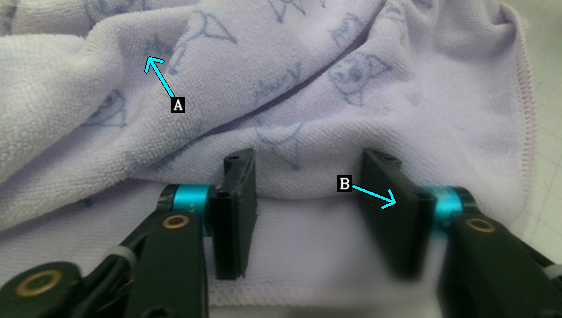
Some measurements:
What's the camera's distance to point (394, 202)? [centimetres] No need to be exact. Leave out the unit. 8
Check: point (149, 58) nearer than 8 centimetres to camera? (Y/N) N
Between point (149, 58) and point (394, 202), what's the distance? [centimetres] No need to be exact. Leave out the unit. 10
